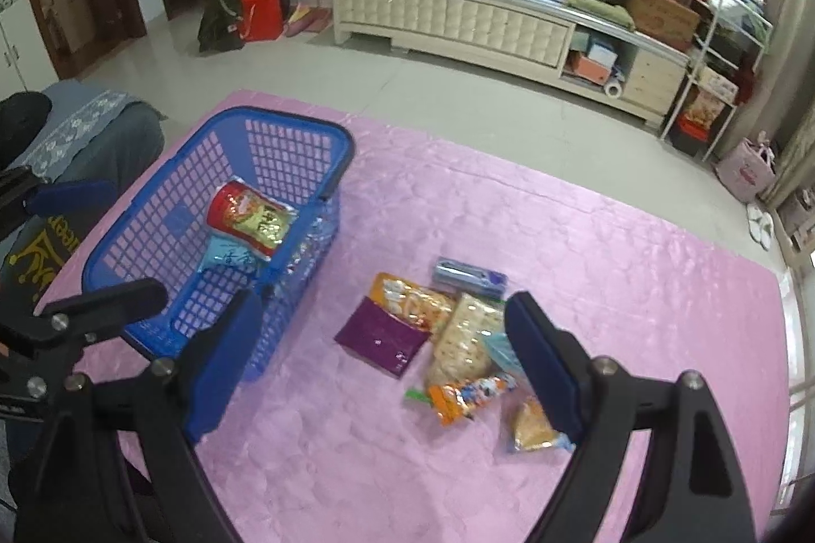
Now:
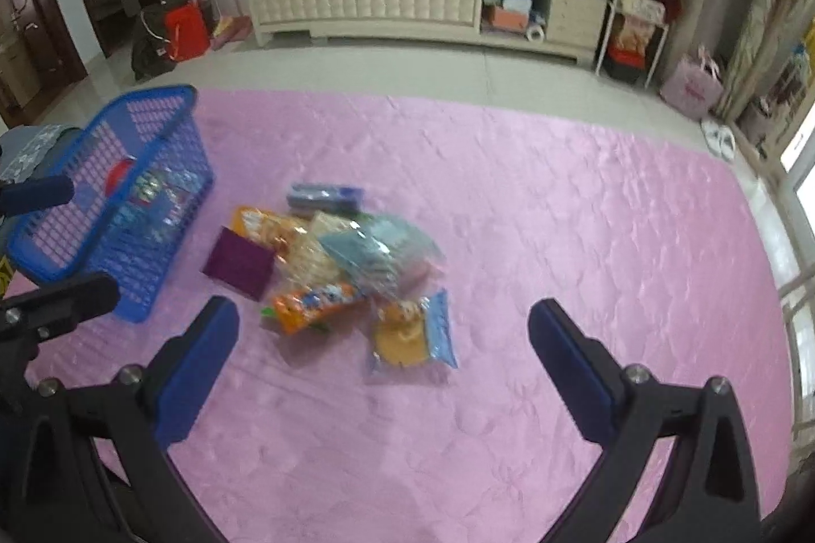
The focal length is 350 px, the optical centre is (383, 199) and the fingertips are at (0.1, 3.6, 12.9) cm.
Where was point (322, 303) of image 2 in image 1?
[478, 397]
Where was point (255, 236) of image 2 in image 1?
[396, 309]
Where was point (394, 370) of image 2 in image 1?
[523, 452]
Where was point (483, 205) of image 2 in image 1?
[598, 303]
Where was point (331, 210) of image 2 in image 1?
[476, 293]
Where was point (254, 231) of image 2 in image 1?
[396, 304]
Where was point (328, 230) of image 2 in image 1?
[477, 317]
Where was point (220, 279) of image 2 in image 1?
[355, 351]
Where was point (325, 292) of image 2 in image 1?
[482, 386]
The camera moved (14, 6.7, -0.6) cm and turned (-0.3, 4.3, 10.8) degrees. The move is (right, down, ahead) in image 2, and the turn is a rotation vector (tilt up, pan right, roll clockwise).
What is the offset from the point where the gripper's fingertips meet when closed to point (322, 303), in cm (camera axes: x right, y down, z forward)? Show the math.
Match in image 1: (478, 397)
Lens distortion: too large to triangulate
Depth by eye ≈ 26.7 cm
Right of the camera ≈ -4.9 cm
Down from the camera ≈ 8.2 cm
From the fingertips = (right, down, depth) − fingertips = (-4.9, 8.2, 26.7) − (0.1, 3.6, 12.9) = (-5.0, 4.6, 13.8) cm
Would closing now pinch that exact spot? no
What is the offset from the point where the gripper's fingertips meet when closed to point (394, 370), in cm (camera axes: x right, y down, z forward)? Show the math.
Match in image 1: (523, 452)
Lens distortion: too large to triangulate
Depth by eye ≈ 25.9 cm
Right of the camera ≈ 0.9 cm
Down from the camera ≈ 13.9 cm
From the fingertips = (right, down, depth) − fingertips = (0.9, 13.9, 25.9) − (0.1, 3.6, 12.9) = (0.8, 10.3, 13.0) cm
Would closing now pinch that exact spot? no
